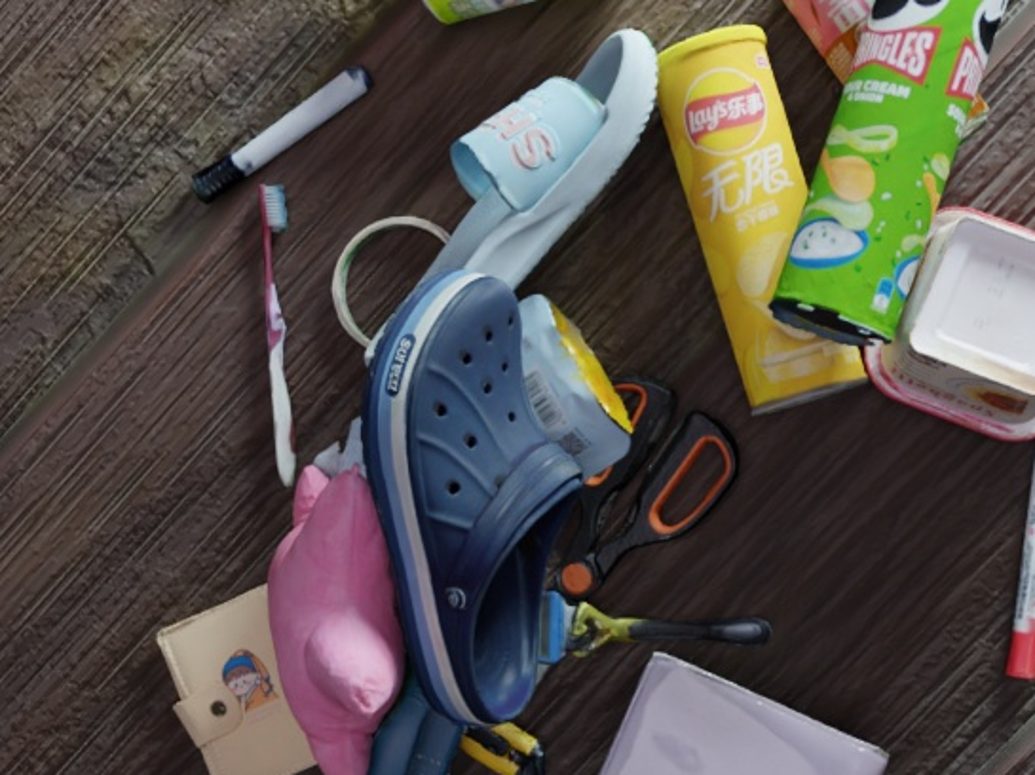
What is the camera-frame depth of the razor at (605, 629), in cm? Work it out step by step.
Opposite edges: (542, 611), (769, 639)
Actual size parallel to the image plane ≈ 13.4 cm
Apparent size = sqrt((769 - 542)^2 + (639 - 611)^2) = 229 px
Focal length ≈ 1740 px
Distance = focal length * actual size / apparent size = 1740 * 13.4 / 229 = 101.8 cm
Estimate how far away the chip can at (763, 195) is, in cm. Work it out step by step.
Opposite edges: (699, 34), (812, 401)
Actual size parallel to the image plane ≈ 22.0 cm
Apparent size = sqrt((812 - 699)^2 + (401 - 34)^2) = 384 px
Distance = focal length * actual size / apparent size = 1740 * 22.0 / 384 = 99.7 cm
